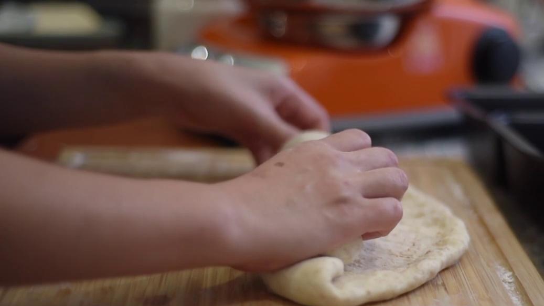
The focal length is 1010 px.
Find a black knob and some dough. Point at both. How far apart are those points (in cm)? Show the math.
Black knob: pixel (496, 57), depth ~ 95.3 cm
Dough: pixel (378, 260), depth ~ 60.8 cm
Offset across the image ~ 20.9 cm
Depth offset = 95.3 - 60.8 = 34.5 cm
Distance = sqrt(offset across the image**2 + depth offset**2) = sqrt(20.9**2 + 34.5**2) = 40.3 cm
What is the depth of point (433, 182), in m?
0.759
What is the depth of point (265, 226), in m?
0.543
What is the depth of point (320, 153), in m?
0.578
